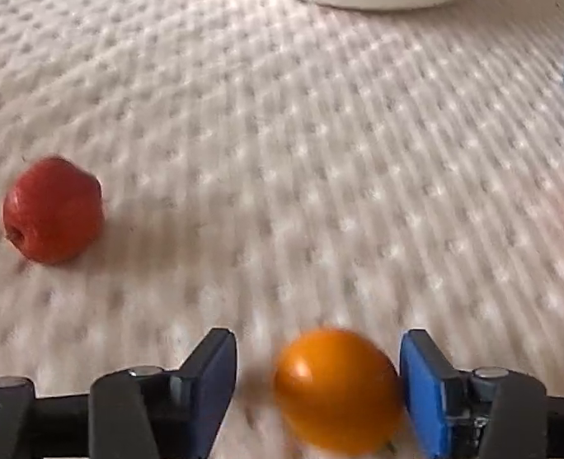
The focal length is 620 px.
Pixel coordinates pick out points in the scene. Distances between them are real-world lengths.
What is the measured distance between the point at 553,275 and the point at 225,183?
129mm

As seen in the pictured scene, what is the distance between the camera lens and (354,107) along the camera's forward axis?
0.282 m

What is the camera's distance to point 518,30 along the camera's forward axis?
359 mm

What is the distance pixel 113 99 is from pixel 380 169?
5.14 inches

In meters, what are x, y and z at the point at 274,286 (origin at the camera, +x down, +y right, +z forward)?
(0.019, -0.003, 0.203)

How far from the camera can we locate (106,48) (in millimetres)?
320

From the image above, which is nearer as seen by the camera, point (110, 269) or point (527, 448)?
point (527, 448)

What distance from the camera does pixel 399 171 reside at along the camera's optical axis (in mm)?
250

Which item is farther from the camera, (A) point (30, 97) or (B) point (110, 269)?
(A) point (30, 97)

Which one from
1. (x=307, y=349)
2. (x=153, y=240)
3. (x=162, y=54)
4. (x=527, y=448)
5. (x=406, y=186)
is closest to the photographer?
(x=527, y=448)

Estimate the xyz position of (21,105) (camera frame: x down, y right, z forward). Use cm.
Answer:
(-5.9, -12.7, 27.6)

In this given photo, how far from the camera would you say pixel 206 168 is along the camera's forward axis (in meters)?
0.247

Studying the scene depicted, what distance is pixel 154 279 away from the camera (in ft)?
0.667

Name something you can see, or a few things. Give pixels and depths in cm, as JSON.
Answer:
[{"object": "small orange", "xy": [338, 403], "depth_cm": 13.9}, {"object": "red apple", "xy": [54, 211], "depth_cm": 19.3}, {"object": "pink quilted table", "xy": [321, 112], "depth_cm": 27.8}]

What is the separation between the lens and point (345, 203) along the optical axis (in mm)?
233

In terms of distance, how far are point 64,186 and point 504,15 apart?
31.1 centimetres

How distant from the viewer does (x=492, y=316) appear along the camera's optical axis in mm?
195

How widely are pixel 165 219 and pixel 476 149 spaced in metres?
0.138
